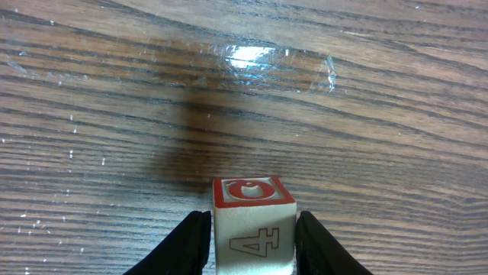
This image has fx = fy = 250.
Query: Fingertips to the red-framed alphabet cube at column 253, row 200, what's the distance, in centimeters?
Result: 1.6 centimeters.
